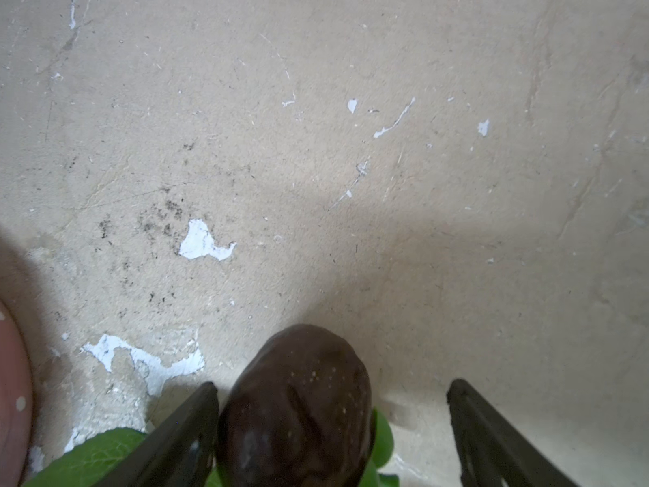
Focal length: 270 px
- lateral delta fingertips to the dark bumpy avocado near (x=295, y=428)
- left: 1.1 cm
